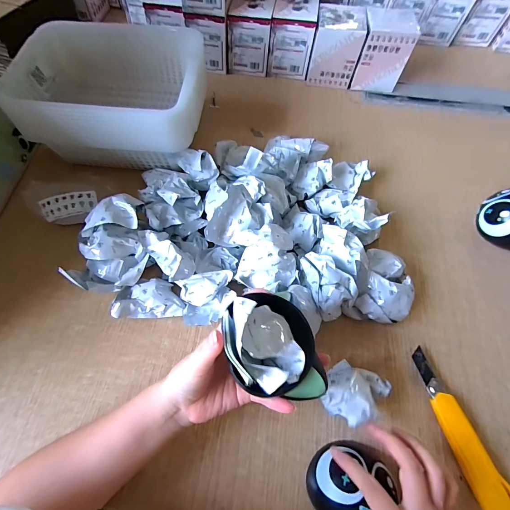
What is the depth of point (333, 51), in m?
0.557
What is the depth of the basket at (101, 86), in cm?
48.8
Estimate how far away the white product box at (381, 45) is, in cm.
58.7
